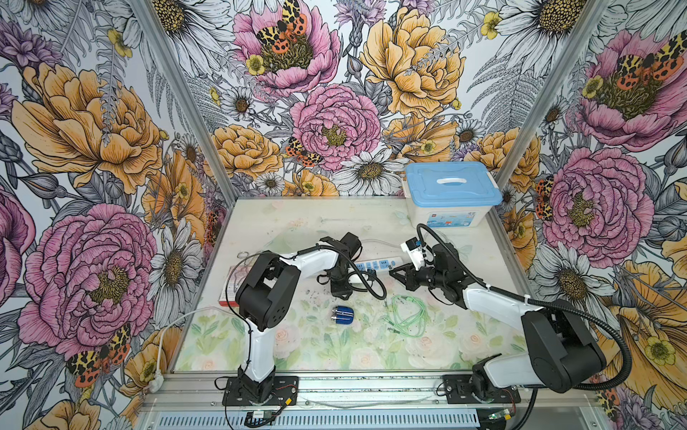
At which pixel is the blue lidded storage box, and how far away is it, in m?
(438, 194), 1.016 m
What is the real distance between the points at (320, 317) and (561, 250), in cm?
80.8
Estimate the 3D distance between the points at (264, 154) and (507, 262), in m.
1.05
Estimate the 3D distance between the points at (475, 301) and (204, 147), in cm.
104.7
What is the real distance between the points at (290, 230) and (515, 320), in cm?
84.6
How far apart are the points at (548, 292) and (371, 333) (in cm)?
62.4
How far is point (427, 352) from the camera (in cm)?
82.7
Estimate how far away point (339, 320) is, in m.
0.86
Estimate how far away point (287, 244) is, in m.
1.08
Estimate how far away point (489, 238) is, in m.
1.11
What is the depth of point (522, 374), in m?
0.54
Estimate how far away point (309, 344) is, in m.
0.84
